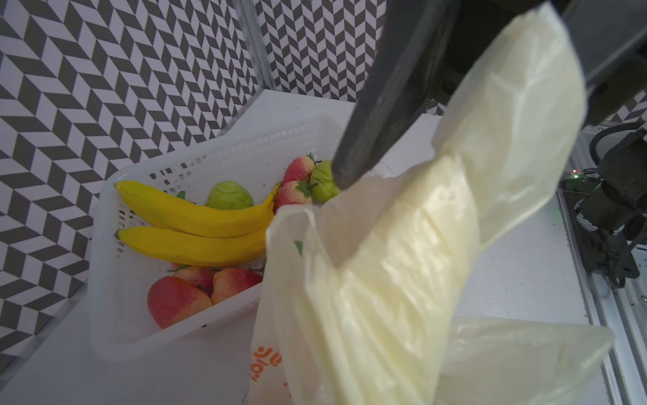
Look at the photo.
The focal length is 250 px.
Q: How much farther than point column 146, row 343 is point column 575, row 198 from the camera in cm? Round it. Reply in plain English.
A: About 14 centimetres further away.
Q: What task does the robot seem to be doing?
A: Bagging fruit
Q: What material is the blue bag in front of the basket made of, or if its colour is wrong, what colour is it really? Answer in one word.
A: White
Q: How far off is the white perforated basket at column 223, row 147 from whoever took this picture in cm? Round it. Reply in plain English.
A: Its depth is about 42 centimetres.
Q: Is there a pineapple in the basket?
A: No, there isn't.
Q: Which is nearest the camera out of point column 292, row 66 and point column 407, row 25? Reply in plain English.
A: Looks like point column 407, row 25.
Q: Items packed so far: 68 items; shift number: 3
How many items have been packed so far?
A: So far, 68 items have been packed.
